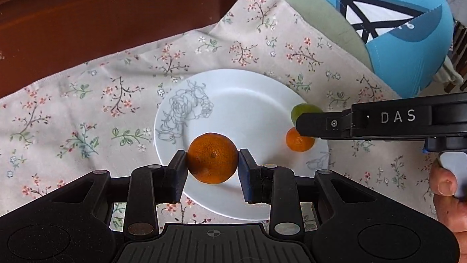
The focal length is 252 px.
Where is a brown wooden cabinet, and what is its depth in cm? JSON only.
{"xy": [106, 4], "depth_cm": 27.4}
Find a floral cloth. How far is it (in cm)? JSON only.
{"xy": [86, 118], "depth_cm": 26.8}
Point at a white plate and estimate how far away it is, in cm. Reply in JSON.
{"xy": [247, 98], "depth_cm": 33.1}
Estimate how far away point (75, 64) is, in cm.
30.3
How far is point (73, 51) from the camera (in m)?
0.287
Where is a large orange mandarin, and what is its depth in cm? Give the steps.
Pixel: (212, 158)
Opposite edges: (212, 132), (212, 184)
Apparent span = 184 - 132 = 52 px
Physical span ~ 3.1 cm
Depth = focal length * physical span / apparent span = 252 * 3.1 / 52 = 15.0 cm
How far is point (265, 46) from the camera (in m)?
0.398
